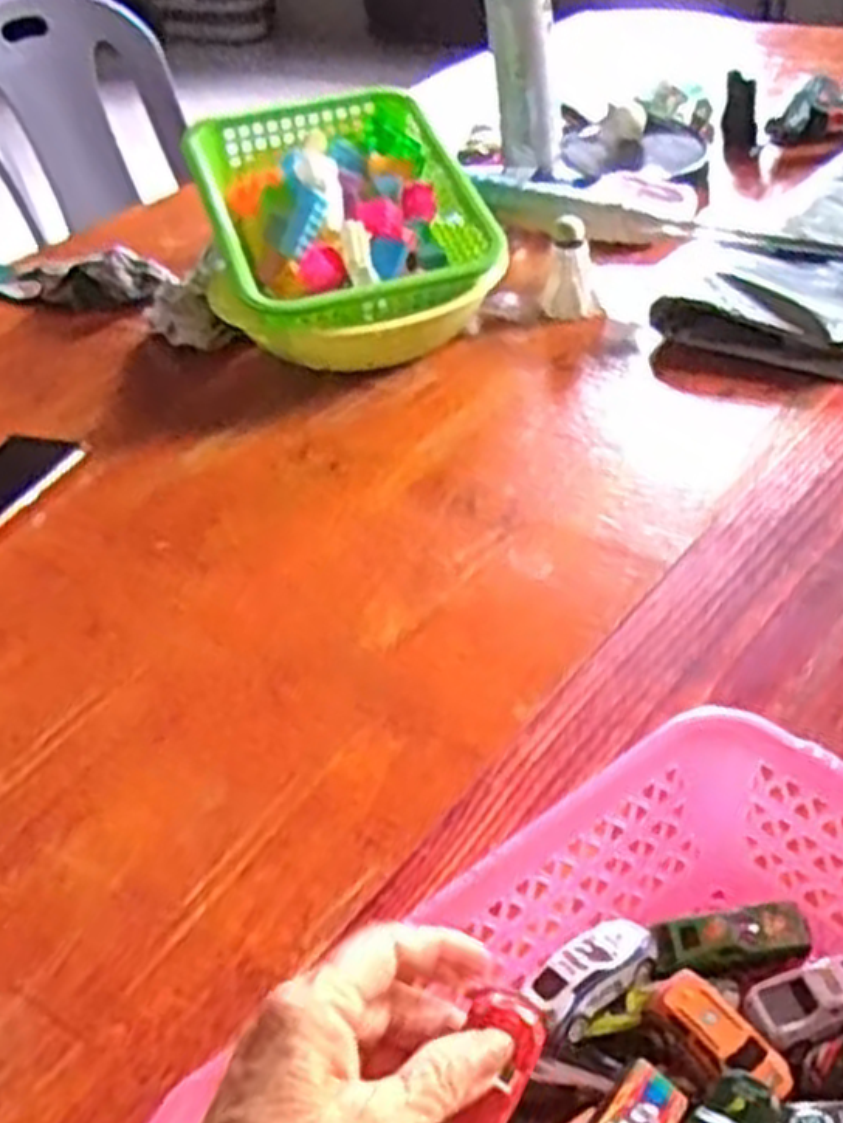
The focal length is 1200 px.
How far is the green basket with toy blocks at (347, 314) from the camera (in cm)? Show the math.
Edge pixels: (205, 255), (508, 255)
Actual span ≈ 27.4 cm
Span in pixels = 508 - 205 = 303 px
Depth = focal length · actual span / span in pixels = 1200 · 27.4 / 303 = 108.5 cm
